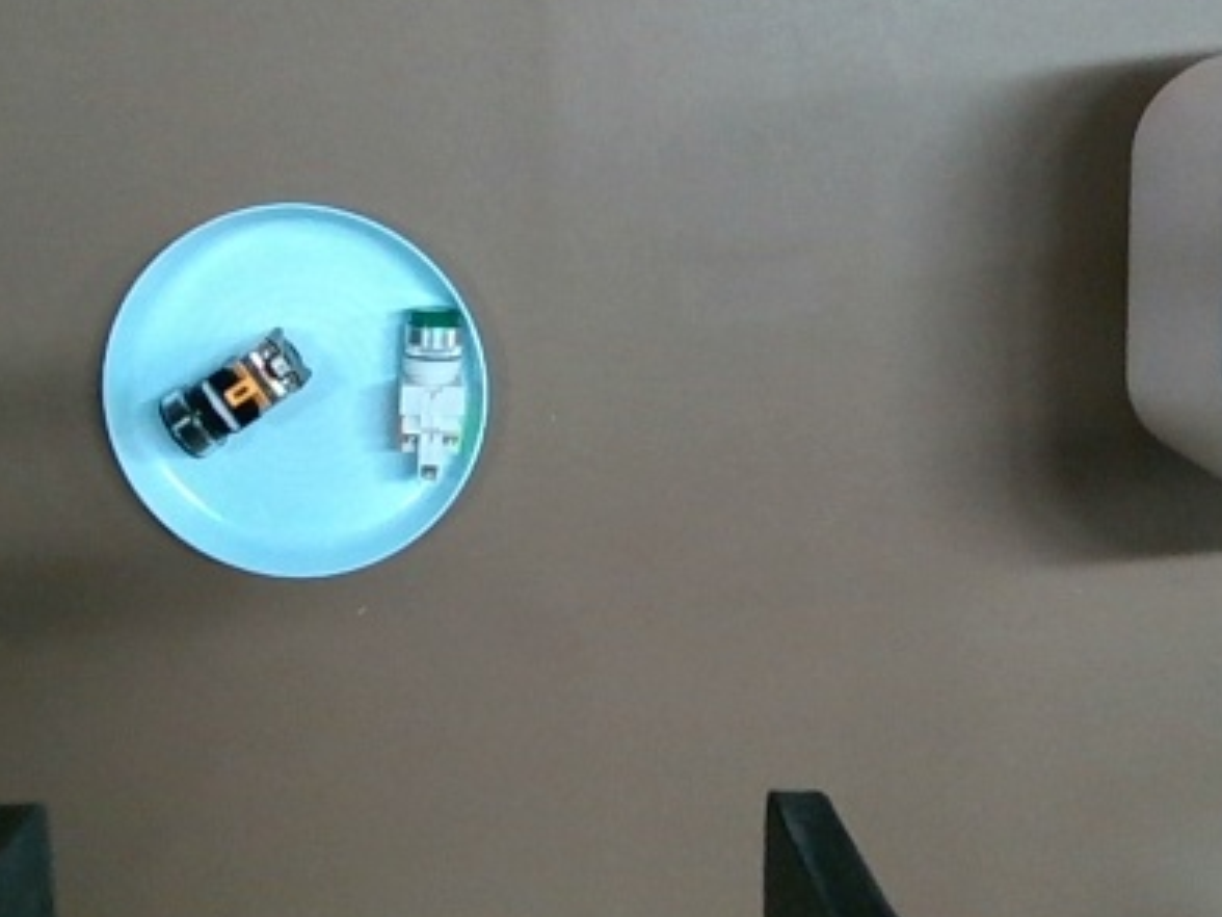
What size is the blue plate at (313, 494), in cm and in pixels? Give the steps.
Actual span ~ 18.6 cm
Edge pixels: (104, 389), (487, 389)
Span in pixels = 487 - 104 = 383 px
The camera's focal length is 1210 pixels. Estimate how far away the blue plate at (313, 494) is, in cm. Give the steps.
Distance = focal length * actual span / span in pixels = 1210 * 18.6 / 383 = 58.8 cm
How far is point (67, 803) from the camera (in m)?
0.640
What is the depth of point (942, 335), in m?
0.608
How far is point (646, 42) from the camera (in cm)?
57.5
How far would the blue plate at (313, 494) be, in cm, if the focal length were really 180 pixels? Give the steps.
Distance = focal length * actual span / span in pixels = 180 * 18.6 / 383 = 8.7 cm
